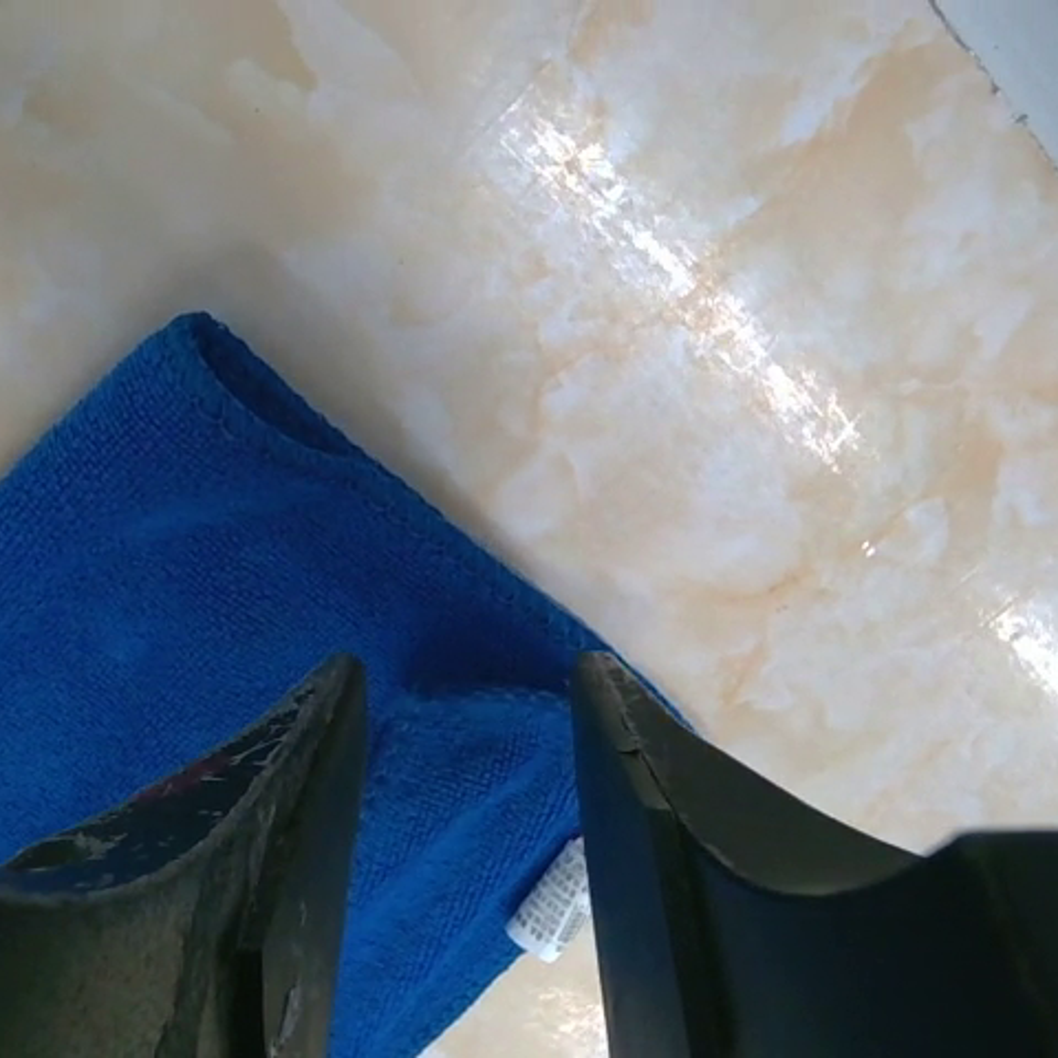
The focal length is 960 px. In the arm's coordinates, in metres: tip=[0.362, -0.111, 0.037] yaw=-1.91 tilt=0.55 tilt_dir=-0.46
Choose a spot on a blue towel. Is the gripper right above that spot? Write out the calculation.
Blue towel: at (197, 549)
Spot straight below the gripper: (468, 624)
Error right in the picture ~ -0.045 m
Error up in the picture ~ 0.014 m
Picture right, in the arm's axes = (cos(yaw), sin(yaw)) = (cos(-1.91), sin(-1.91)) = (-0.333, -0.943)
Picture up, in the arm's axes = (-sin(yaw), cos(yaw)) = (0.943, -0.333)
Move = error right * picture right + error up * picture up = -0.045 * (-0.333, -0.943) + 0.014 * (0.943, -0.333) = (0.028, 0.038) m
Target = tip + move = (0.362, -0.111) + (0.028, 0.038) = (0.390, -0.073) m
Distance to move = sqrt(0.028**2 + 0.038**2) = 0.047 m
Lined up (within 0.02 m)? 0.047 >= 0.02, so no
